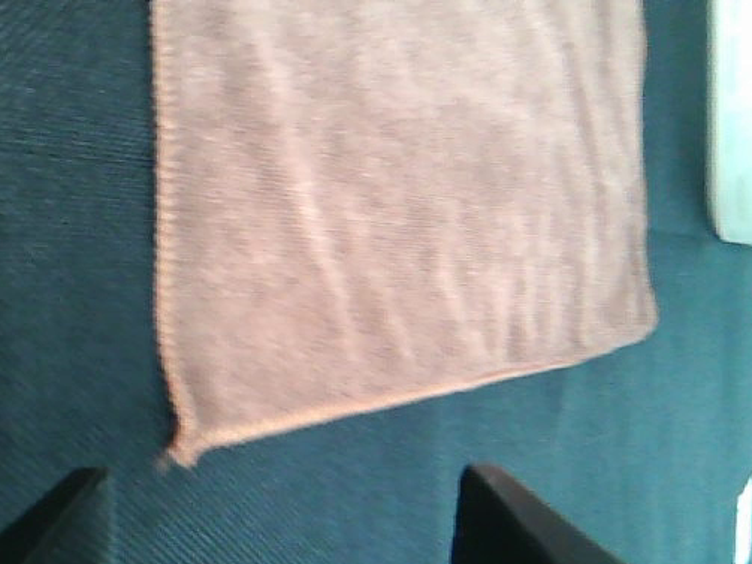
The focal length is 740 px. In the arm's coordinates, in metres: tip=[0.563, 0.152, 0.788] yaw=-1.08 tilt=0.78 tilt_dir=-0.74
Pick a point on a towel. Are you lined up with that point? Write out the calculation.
Towel: at (393, 208)
Going straight down, the gripper lands at: (78, 434)
Offset right in the picture: about 0.125 m
Offset up in the picture: about 0.056 m
Picture right, in the arm's axes = (cos(yaw), sin(yaw)) = (cos(-1.08), sin(-1.08)) = (0.471, -0.882)
Picture up, in the arm's axes = (-sin(yaw), cos(yaw)) = (0.882, 0.471)
Move = offset right * picture right + offset up * picture up = 0.125 * (0.471, -0.882) + 0.056 * (0.882, 0.471) = (0.108, -0.084) m
New position = tip + move = (0.563, 0.152) + (0.108, -0.084) = (0.671, 0.068) m
Length of the move = sqrt(0.108^2 + (-0.084)^2) = 0.137 m
Lined up (within 0.02 m)? 0.137 >= 0.02, so no
